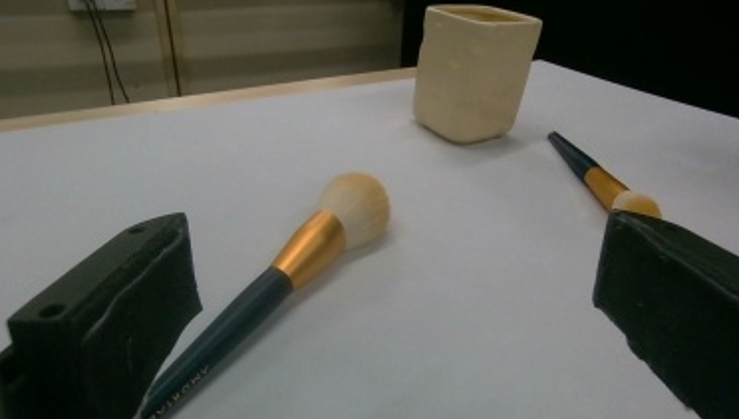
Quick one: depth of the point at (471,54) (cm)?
35.3 cm.
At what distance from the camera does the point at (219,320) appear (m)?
0.187 m.
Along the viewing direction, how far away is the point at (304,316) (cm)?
21.3 cm.
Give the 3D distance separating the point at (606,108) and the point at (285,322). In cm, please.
49.3 cm.
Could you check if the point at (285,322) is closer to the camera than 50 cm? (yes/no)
Yes.
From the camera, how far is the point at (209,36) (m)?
1.420 m.
